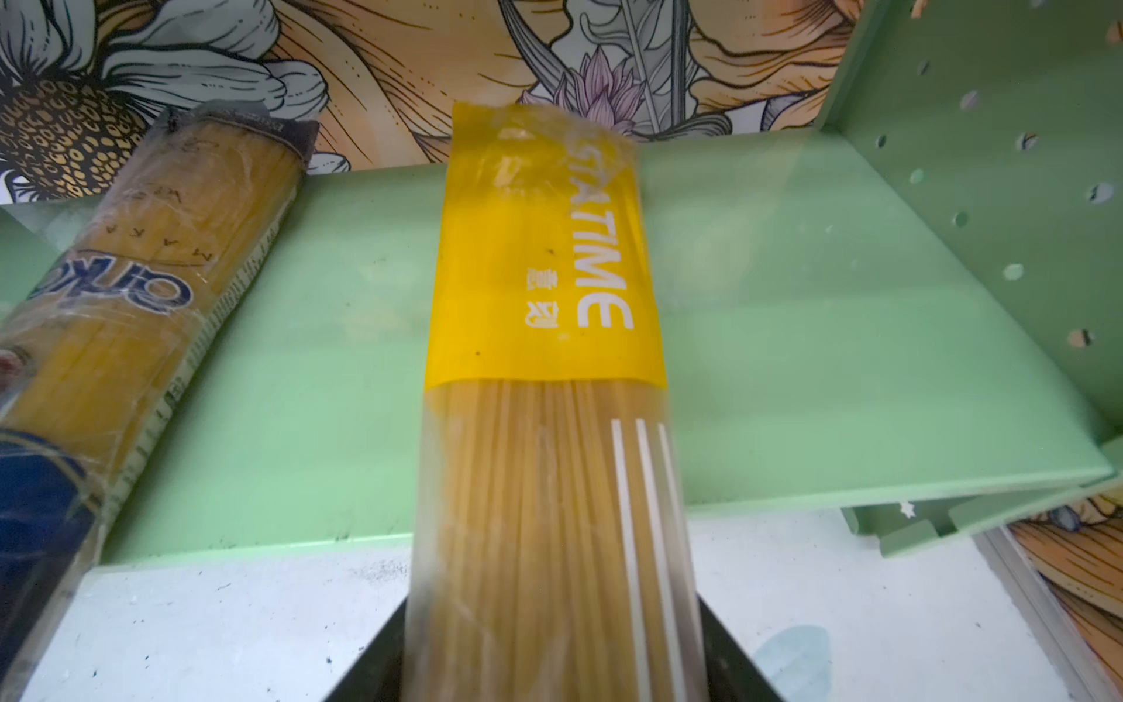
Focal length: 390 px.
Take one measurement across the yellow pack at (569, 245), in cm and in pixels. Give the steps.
Actual size ≈ 7.4 cm
Opposite edges: (439, 246), (645, 245)
Size in the image = √((645 − 439)² + (246 − 245)²) = 206 px
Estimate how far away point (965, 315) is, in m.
0.149
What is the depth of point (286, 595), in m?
0.226
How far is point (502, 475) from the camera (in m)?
0.085
